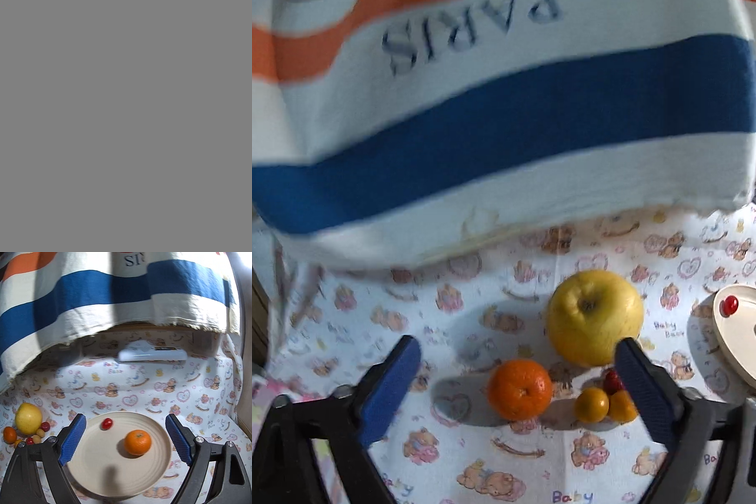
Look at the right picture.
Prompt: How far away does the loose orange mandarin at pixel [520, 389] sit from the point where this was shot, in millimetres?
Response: 163 mm

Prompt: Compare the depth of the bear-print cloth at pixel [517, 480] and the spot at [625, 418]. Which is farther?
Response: the spot at [625, 418]

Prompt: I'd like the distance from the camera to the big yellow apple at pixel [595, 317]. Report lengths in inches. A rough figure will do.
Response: 7 in

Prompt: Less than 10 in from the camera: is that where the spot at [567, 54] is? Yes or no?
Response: yes

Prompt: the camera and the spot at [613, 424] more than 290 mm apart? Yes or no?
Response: no

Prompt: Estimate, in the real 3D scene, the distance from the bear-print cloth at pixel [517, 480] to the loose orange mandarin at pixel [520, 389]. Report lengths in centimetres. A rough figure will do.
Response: 7 cm

